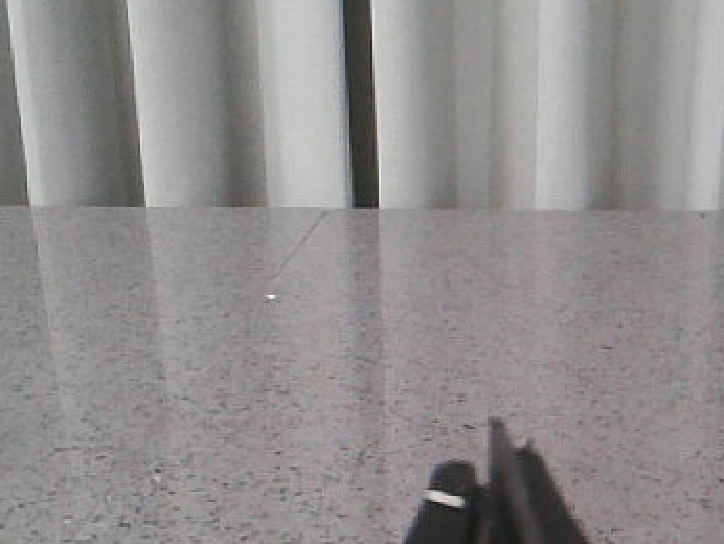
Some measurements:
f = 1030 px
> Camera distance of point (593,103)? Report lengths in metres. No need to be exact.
I'd say 0.72 m.
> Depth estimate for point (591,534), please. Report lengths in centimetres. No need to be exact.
Roughly 33 cm from the viewpoint.
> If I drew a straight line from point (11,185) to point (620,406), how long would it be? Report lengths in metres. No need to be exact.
I'd say 0.57 m.
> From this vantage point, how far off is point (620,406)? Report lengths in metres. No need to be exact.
Its depth is about 0.42 m.
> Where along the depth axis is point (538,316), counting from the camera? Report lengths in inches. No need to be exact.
It's roughly 21 in from the lens.
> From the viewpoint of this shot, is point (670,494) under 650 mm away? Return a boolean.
true
